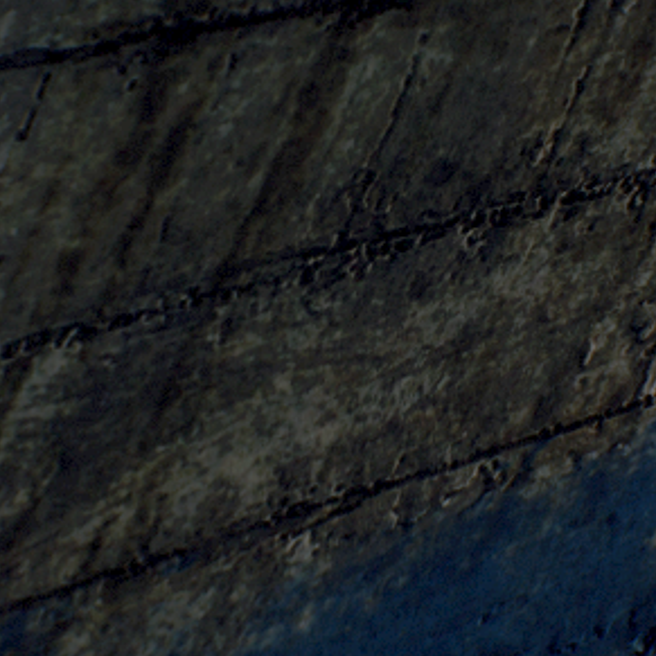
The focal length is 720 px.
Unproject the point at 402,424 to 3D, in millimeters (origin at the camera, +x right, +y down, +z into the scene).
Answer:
(90, 109, 850)

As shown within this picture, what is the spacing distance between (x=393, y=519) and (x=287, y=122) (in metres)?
0.47

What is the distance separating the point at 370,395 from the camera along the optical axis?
84 cm

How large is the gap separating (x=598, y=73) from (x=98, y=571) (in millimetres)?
791

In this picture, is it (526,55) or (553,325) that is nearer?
(526,55)

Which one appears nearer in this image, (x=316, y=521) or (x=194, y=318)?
(x=194, y=318)

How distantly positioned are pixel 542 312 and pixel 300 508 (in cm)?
36

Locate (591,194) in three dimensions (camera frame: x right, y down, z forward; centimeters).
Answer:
(32, -16, 83)

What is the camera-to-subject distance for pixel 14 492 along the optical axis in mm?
797

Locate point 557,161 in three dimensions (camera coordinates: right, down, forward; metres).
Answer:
(0.27, -0.20, 0.82)

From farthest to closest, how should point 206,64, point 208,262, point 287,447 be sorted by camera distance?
point 287,447 > point 208,262 > point 206,64

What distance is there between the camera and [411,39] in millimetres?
757

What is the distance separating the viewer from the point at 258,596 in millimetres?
861

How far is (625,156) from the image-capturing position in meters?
0.83

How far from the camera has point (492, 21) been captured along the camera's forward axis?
766mm

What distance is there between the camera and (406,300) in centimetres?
82

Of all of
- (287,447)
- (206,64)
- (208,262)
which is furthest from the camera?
(287,447)

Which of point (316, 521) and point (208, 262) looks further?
point (316, 521)

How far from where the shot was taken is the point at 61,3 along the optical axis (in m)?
0.69

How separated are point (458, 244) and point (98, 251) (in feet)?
1.29

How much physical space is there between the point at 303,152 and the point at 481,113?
0.21 m

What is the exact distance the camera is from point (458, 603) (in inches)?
35.6

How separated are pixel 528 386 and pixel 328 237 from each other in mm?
305
